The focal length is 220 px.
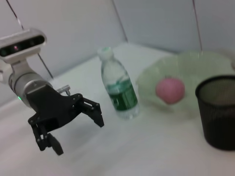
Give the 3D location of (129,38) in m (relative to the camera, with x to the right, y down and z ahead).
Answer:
(0.042, -0.216, 0.953)

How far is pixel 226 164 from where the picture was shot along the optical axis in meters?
0.356

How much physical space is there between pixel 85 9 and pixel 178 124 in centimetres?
61.4

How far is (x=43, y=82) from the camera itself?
424 mm

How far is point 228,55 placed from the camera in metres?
0.560

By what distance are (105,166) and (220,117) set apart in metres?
0.229

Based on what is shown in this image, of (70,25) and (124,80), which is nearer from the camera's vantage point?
(124,80)

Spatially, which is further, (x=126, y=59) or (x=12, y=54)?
(x=126, y=59)

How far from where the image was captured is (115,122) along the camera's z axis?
533 millimetres

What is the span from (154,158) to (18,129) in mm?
432

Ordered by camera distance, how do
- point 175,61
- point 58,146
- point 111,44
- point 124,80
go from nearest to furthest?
point 58,146
point 124,80
point 175,61
point 111,44

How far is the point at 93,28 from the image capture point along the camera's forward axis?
0.910 metres

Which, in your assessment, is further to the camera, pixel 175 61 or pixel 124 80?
pixel 175 61

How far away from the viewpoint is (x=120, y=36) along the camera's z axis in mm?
979

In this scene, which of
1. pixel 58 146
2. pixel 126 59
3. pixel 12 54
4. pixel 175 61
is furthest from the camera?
pixel 126 59

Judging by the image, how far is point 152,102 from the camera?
55.4 cm

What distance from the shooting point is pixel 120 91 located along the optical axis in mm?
482

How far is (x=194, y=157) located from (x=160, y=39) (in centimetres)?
48.2

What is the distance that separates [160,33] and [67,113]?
0.504 m

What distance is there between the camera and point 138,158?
1.385 ft

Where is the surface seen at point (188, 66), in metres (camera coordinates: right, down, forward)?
(0.178, -0.058, 0.580)

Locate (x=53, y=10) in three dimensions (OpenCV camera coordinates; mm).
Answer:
(-241, -285, 818)

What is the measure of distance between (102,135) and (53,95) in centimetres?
17.1
